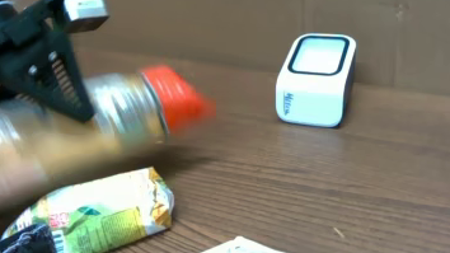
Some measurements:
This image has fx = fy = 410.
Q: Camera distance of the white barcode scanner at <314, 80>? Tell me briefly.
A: About 523 mm from the camera.
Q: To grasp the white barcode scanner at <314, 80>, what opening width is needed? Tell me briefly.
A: The white barcode scanner at <314, 80>: about 92 mm.
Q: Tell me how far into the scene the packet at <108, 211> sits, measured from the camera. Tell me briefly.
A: Approximately 348 mm.
